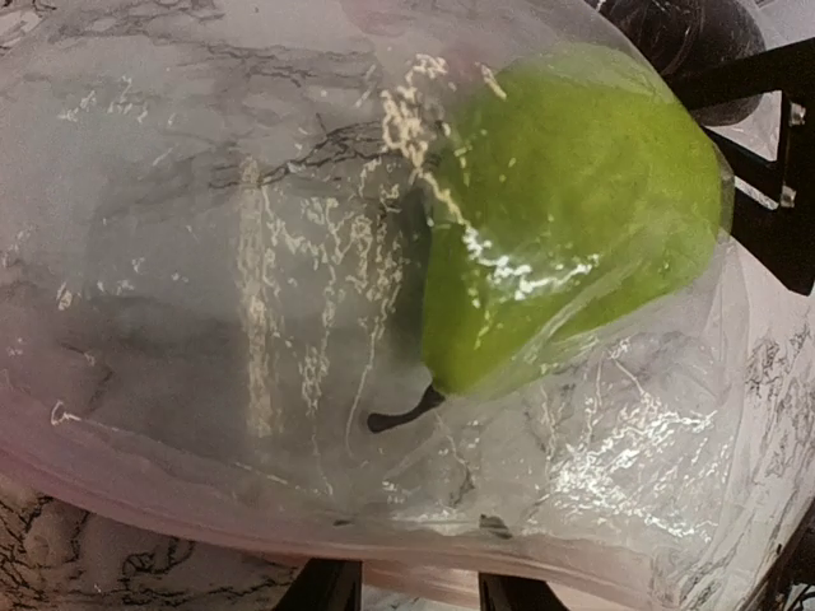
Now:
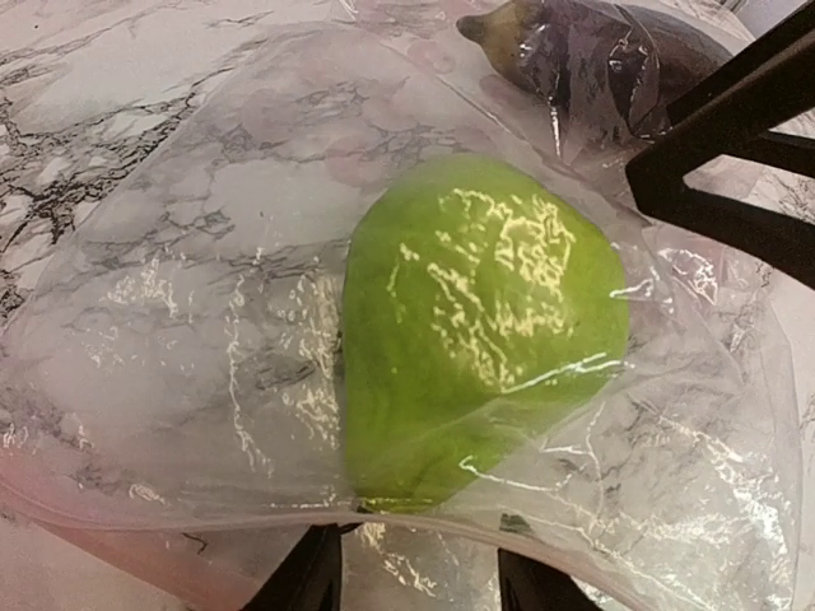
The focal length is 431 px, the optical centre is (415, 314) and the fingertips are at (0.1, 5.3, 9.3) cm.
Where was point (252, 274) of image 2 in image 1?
[233, 64]
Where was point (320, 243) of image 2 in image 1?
[315, 52]
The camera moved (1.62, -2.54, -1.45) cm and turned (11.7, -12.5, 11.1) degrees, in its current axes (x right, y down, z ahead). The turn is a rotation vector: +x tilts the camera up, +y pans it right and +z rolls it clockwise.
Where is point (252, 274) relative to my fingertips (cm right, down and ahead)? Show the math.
Match in image 1: (233, 64)
Lens distortion: too large to triangulate
Estimated depth ≈ 13.5 cm
Right of the camera ≈ -5.4 cm
Down from the camera ≈ -1.3 cm
From the fingertips = (right, down, depth) − fingertips = (-5.4, -1.3, 13.5) − (0.1, 5.3, 9.3) = (-5.5, -6.6, 4.2) cm
If I closed now, would that point be between the fingertips? no
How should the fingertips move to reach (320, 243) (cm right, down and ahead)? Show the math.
Match in image 1: (315, 52)
Lens distortion: too large to triangulate
Estimated depth ≈ 14.4 cm
Right of the camera = (x − centre x) × depth ÷ focal length = (320 − 415) × 14.4 ÷ 431 = -3.2 cm
Down from the camera = (y − centre y) × depth ÷ focal length = (243 − 314) × 14.4 ÷ 431 = -2.4 cm
From the fingertips = (right, down, depth) − fingertips = (-3.2, -2.4, 14.4) − (0.1, 5.3, 9.3) = (-3.3, -7.7, 5.1) cm
If I closed now, would that point be between the fingertips? no
